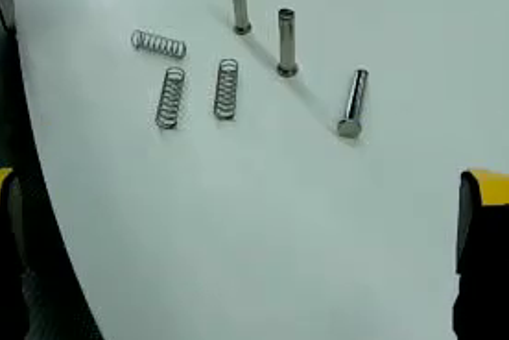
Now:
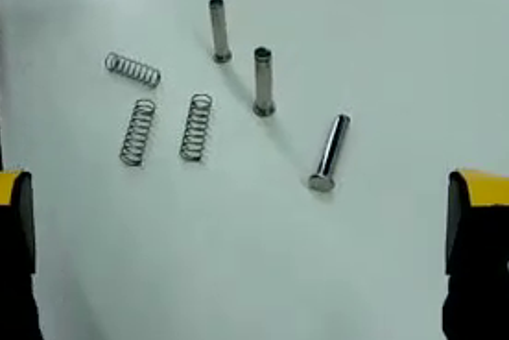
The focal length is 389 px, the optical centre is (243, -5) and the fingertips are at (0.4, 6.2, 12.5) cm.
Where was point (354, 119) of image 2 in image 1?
[371, 75]
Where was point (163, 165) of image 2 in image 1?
[196, 126]
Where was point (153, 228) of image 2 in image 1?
[192, 184]
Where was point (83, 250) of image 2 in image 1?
[123, 214]
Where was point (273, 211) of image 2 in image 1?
[300, 160]
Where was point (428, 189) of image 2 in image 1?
[443, 146]
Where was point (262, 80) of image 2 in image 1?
[285, 42]
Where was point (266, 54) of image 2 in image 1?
[289, 14]
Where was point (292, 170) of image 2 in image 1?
[318, 121]
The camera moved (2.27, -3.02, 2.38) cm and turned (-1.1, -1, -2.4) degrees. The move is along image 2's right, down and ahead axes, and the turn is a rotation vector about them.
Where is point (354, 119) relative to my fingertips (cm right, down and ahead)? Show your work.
In image 1: (371, 75)
Lens distortion: too large to triangulate
Depth ≈ 27.0 cm
Right of the camera ≈ 8.3 cm
Down from the camera ≈ 9.2 cm
From the fingertips = (right, down, depth) - fingertips = (8.3, 9.2, 27.0) - (0.4, 6.2, 12.5) = (7.9, 3.0, 14.5) cm
Between the fingers? no
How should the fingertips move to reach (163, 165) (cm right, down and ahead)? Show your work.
In image 1: (196, 126)
Lens distortion: too large to triangulate
Depth ≈ 24.7 cm
Right of the camera ≈ -5.5 cm
Down from the camera ≈ 11.7 cm
From the fingertips = (right, down, depth) - fingertips = (-5.5, 11.7, 24.7) - (0.4, 6.2, 12.5) = (-5.9, 5.5, 12.2) cm
Between the fingers? no
